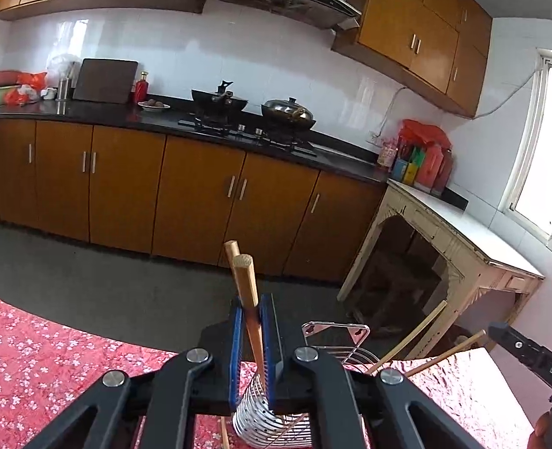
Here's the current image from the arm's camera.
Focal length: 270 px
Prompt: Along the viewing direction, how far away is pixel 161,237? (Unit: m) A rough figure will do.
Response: About 1.35 meters.

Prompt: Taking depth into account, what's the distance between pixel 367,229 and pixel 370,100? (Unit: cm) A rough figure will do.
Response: About 94 centimeters.

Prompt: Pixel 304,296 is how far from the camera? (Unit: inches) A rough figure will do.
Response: About 62 inches.

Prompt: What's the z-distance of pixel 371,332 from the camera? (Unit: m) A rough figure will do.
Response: About 1.29 meters.

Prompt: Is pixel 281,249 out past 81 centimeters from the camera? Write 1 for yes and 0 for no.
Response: 1

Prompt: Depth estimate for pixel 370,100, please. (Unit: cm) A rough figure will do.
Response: About 174 centimeters.

